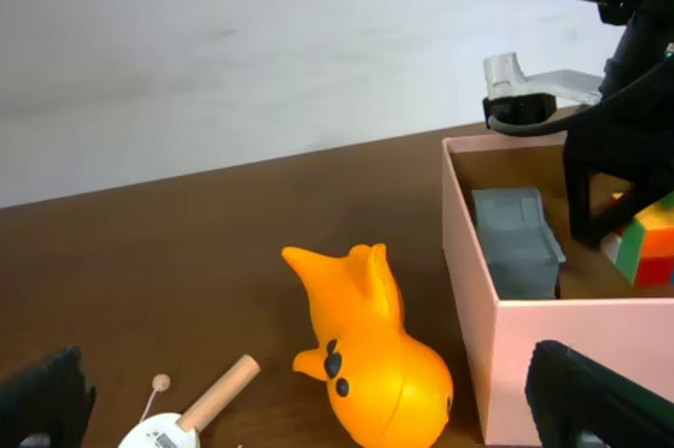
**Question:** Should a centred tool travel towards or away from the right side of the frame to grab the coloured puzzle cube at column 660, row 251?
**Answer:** Towards.

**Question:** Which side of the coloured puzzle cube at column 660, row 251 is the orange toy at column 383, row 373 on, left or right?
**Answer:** Left.

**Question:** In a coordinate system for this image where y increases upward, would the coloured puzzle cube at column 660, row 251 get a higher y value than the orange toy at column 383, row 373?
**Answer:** Yes.

